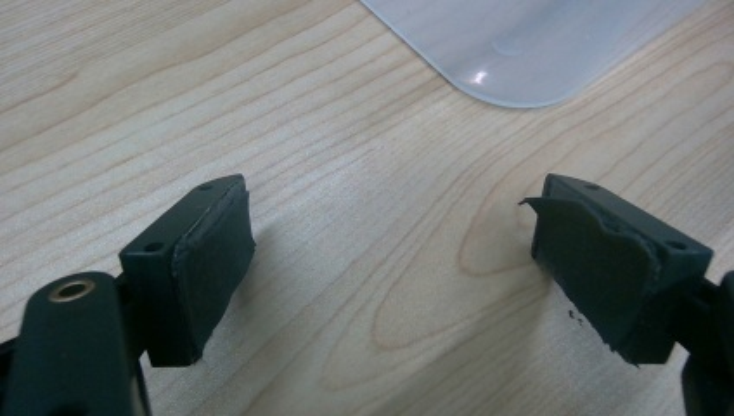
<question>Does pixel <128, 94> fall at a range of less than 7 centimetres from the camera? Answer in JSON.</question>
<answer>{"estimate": false}</answer>
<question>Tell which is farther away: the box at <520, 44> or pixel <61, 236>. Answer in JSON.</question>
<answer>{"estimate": "box at <520, 44>"}</answer>
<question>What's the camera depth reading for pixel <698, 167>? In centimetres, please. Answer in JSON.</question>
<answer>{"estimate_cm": 11.8}</answer>
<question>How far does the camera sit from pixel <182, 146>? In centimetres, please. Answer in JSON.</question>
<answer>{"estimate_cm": 11.7}</answer>
